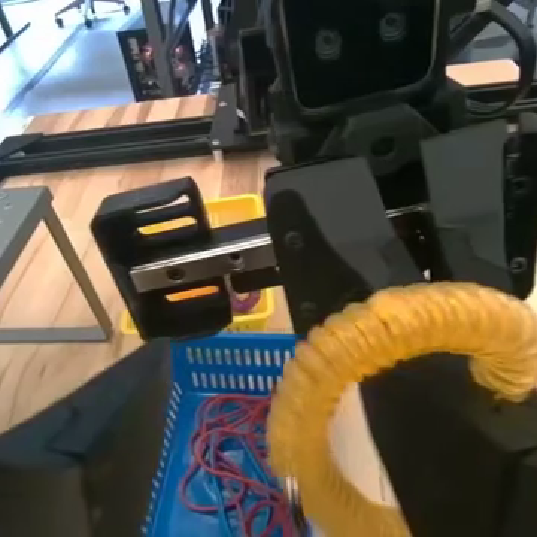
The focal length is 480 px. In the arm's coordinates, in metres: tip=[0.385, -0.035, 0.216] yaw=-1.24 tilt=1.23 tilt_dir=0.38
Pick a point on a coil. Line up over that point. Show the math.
Coil: pixel (400, 327)
Where the gripper would land: (295, 502)
Error right in the image ≈ 0.022 m
Error up in the image ≈ -0.018 m, after correcting for the viewing angle (in raw pixels, the point is above the landing spot)
Image right, in the arm's axes = (cos(yaw), sin(yaw)) = (cos(-1.24), sin(-1.24)) = (0.325, -0.946)
Image up, in the arm's axes = (-sin(yaw), cos(yaw)) = (0.946, 0.325)
Move = error right × image right + error up × image up = 0.022 × (0.325, -0.946) + (-0.018) × (0.946, 0.325) = (-0.010, -0.027) m
New position = tip + move = (0.385, -0.035) + (-0.010, -0.027) = (0.375, -0.062) m
Distance to move = √((-0.010)² + (-0.027)²) = 0.029 m
Lined up before the move (within 0.02 m)? 0.029 ≥ 0.02, so no
